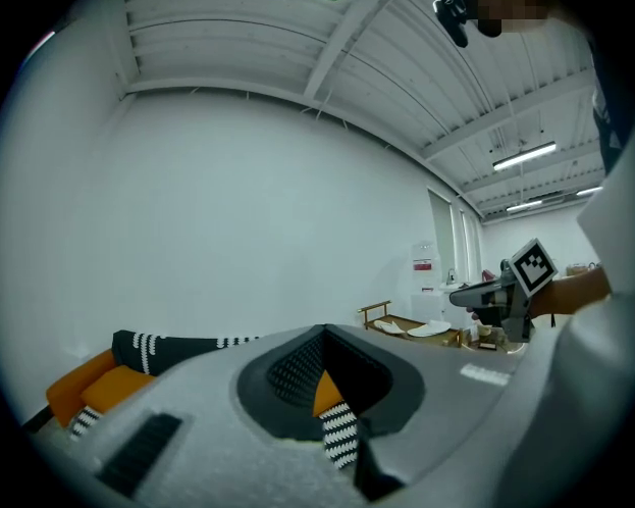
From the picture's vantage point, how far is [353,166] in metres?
1.433

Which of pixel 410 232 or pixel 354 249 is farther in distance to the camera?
pixel 410 232

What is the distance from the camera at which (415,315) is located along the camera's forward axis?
4.252 ft

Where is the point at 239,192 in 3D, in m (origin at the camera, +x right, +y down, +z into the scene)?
(-0.548, -0.429, 0.966)

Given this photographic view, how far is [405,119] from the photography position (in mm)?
1372

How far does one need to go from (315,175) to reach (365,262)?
0.880 meters

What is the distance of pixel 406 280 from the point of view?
1585 millimetres

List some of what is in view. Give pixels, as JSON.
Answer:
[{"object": "sofa", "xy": [162, 348]}]

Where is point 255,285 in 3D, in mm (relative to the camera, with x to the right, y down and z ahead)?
(-404, 203, 955)

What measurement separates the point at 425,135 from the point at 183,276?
9.946 feet

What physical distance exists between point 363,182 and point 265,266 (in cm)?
125.3

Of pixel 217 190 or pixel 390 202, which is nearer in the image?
pixel 217 190

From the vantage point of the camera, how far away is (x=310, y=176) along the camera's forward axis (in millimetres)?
1214

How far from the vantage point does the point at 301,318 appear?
3.459 ft

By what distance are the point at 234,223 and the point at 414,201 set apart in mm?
2160

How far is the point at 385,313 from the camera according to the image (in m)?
1.272

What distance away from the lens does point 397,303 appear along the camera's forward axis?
4.883 feet
